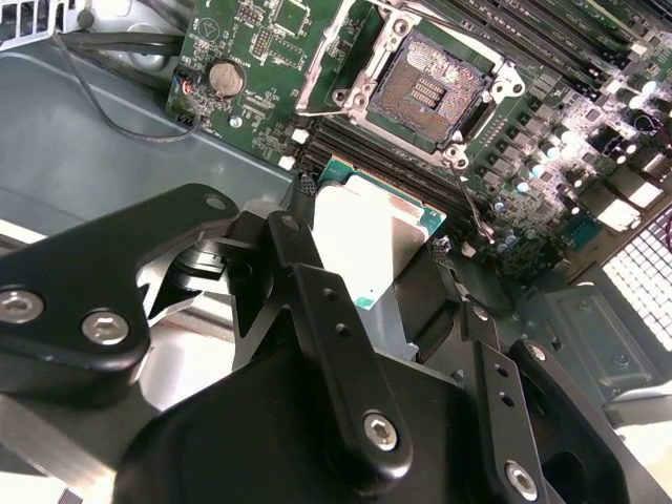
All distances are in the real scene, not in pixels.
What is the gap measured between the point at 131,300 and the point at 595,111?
0.952 feet

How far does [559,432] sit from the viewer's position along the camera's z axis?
10.0 centimetres

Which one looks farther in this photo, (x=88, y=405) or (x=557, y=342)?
(x=557, y=342)

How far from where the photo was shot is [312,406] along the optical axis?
0.236 ft

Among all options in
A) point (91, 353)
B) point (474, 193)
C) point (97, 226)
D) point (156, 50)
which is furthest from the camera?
point (474, 193)

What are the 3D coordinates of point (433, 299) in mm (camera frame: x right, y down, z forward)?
(33, 17, 140)

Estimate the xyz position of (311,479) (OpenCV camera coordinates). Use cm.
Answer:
(-0.3, 3.4, 6.1)

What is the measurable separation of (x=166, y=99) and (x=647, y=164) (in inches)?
12.47

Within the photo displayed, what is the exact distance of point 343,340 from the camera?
7.9 centimetres

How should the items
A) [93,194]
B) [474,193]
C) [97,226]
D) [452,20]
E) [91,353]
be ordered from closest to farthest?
[91,353], [97,226], [93,194], [452,20], [474,193]

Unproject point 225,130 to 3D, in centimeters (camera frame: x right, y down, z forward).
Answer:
(-7.2, -7.8, 27.5)

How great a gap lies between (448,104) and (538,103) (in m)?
0.06

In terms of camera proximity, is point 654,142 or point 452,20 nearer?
point 452,20

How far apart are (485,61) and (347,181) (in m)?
0.15

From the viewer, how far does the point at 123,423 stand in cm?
6.3

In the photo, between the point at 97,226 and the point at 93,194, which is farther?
the point at 93,194

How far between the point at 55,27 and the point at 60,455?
0.26m

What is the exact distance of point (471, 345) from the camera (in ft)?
0.35

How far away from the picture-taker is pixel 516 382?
0.10 meters

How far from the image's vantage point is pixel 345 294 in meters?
0.09

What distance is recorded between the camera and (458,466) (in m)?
0.07

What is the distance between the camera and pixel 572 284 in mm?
299
